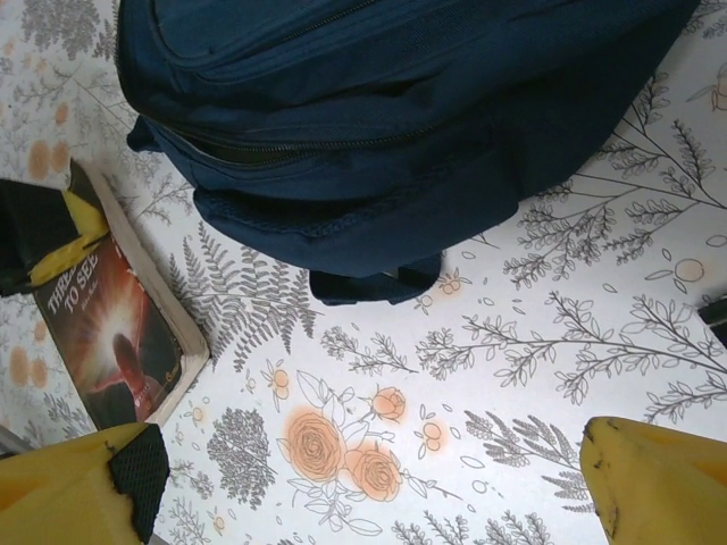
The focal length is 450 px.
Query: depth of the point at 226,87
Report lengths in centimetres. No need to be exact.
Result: Somewhere near 23 cm.
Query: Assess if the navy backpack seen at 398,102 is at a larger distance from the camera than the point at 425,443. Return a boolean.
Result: false
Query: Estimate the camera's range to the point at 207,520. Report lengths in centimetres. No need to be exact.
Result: Looks like 30 cm.
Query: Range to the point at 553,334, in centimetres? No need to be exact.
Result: Depth: 19 cm.
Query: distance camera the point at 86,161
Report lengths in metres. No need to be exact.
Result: Roughly 0.37 m from the viewpoint.
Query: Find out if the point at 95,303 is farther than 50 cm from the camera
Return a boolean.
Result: false
